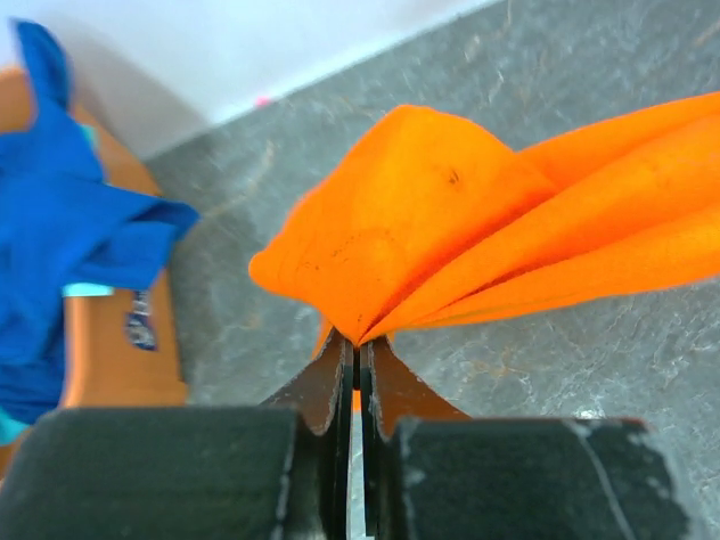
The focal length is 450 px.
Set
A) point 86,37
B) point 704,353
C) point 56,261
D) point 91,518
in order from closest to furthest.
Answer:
point 91,518
point 56,261
point 704,353
point 86,37

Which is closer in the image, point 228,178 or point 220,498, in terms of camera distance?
point 220,498

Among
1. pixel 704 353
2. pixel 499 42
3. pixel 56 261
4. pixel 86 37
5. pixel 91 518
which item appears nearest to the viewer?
pixel 91 518

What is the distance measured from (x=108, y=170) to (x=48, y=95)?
0.270 feet

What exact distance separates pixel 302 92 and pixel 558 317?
0.398 metres

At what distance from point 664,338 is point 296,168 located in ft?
1.355

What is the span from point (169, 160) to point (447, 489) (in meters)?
0.616

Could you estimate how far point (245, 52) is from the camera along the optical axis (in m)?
0.508

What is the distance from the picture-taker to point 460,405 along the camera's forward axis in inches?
16.13

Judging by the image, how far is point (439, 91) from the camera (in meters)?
0.517

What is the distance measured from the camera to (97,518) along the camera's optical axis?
2.9cm

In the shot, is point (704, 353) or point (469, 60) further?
point (469, 60)

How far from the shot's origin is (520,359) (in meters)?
0.411

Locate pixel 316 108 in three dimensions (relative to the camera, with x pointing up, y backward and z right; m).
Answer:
(0.197, -0.546, -0.054)

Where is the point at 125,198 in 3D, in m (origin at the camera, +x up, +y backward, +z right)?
(0.056, -0.352, -0.185)

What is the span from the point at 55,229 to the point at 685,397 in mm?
526

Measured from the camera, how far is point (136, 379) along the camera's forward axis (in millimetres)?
380

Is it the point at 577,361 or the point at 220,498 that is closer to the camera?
the point at 220,498

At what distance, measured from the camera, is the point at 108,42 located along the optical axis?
448 mm

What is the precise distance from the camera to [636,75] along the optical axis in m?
0.472

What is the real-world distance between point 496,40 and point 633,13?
152 mm

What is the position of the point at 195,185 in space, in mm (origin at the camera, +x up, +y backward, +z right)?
(105, -549, -202)

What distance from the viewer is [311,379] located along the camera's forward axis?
0.297ft
